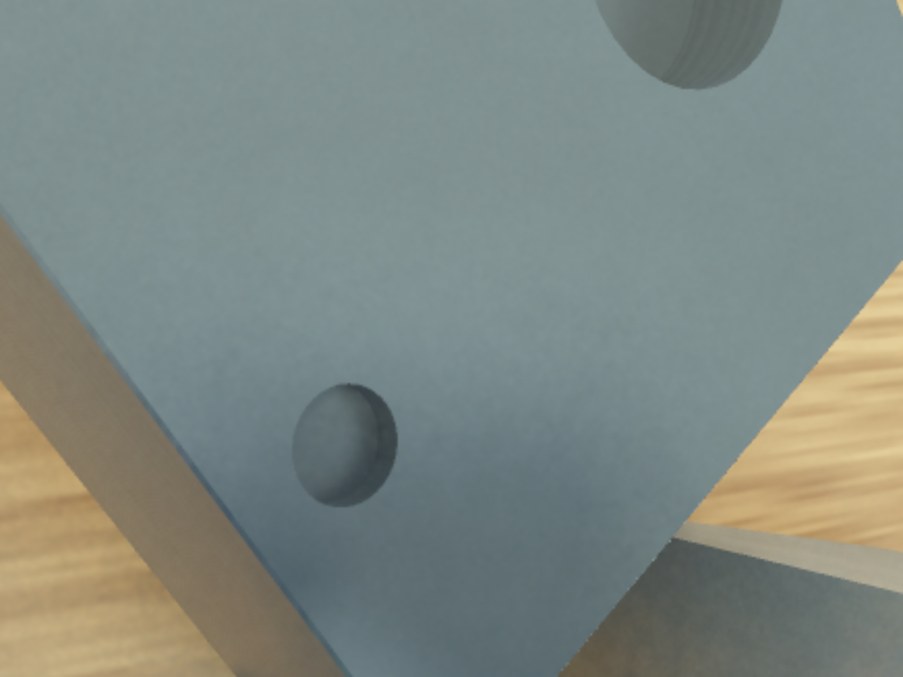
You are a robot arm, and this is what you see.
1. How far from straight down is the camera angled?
37 degrees
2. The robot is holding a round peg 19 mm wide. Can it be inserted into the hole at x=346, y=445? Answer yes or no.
No
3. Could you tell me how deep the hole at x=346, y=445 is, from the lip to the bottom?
4 mm
